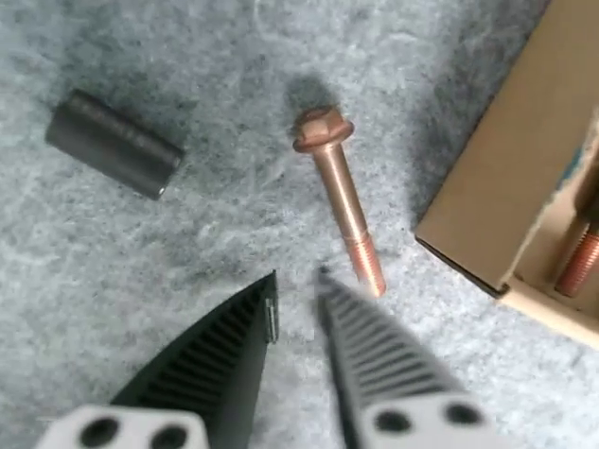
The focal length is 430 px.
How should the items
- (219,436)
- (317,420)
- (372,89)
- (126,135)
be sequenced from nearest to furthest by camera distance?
(219,436) → (126,135) → (372,89) → (317,420)

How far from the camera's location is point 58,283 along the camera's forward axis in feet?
0.459

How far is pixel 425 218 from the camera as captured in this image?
0.164 metres

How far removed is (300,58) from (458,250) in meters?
0.081

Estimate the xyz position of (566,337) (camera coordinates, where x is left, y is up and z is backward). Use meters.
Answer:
(-0.126, -0.054, -0.203)

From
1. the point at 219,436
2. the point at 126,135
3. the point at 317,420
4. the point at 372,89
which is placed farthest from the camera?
the point at 317,420

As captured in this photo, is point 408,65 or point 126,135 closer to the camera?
point 126,135

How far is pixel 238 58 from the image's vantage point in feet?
0.437

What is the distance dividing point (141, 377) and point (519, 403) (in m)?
0.193

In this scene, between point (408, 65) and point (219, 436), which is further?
point (408, 65)

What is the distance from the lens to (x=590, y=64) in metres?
0.122

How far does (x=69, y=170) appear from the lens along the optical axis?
0.131 m

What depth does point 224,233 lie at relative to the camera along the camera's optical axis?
14.8cm

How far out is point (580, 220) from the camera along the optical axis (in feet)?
0.594

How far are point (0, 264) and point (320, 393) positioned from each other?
0.126m

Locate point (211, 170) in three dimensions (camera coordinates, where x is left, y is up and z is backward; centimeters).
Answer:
(2.9, 1.8, -14.1)

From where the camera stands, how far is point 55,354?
14.7cm

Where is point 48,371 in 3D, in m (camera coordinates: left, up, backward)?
(0.087, -0.051, -0.148)

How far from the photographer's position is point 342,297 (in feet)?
0.387

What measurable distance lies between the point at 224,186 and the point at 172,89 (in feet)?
0.112

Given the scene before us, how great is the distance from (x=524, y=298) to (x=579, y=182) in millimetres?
84

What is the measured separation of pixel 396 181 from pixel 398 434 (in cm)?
10.1

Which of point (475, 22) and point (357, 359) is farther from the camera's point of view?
point (475, 22)
